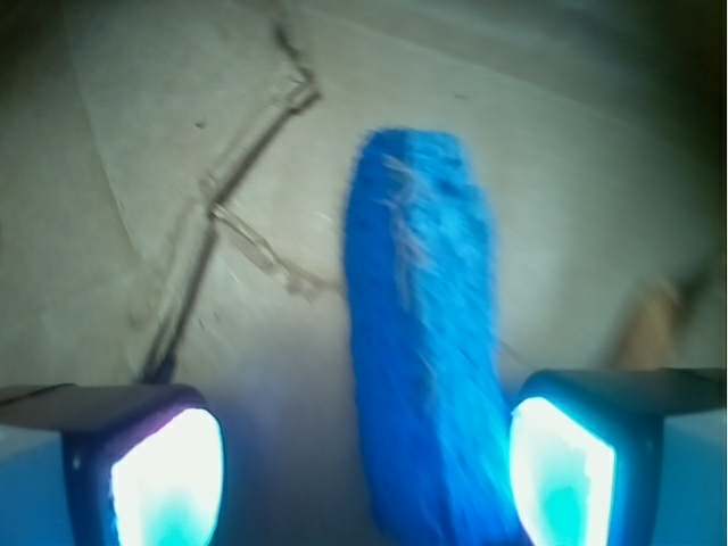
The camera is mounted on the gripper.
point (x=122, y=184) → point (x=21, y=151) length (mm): 30
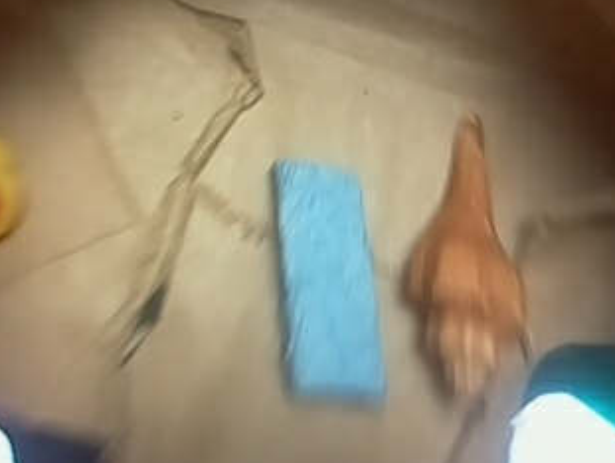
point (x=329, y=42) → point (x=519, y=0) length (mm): 62
